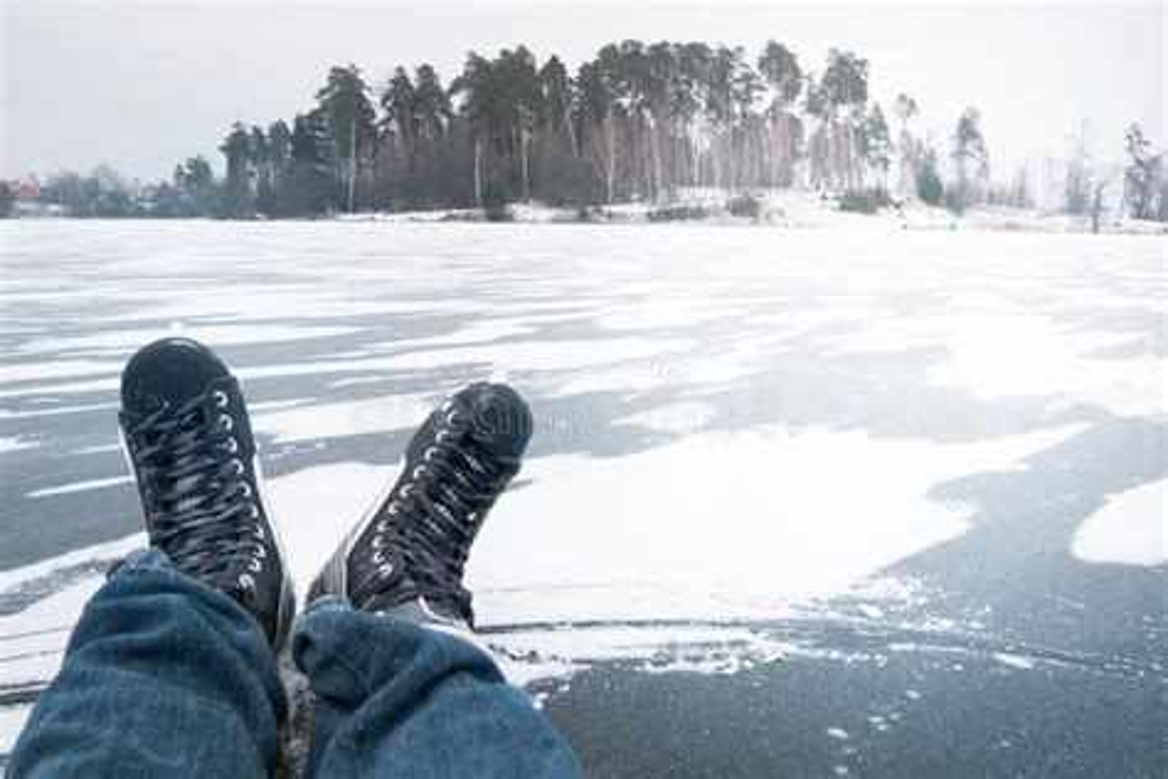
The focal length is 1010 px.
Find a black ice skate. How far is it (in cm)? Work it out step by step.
Pixel: (203, 477)
Edge pixels: (151, 343), (277, 647)
Size in pixels = sqrt((277 - 151)^2 + (647 - 343)^2) = 329 px
True size ≈ 25.0 cm
Depth = focal length * true size / size in pixels = 1010 * 25.0 / 329 = 76.7 cm
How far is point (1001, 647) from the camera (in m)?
0.69
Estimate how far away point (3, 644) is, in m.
0.68
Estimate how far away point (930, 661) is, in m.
0.67
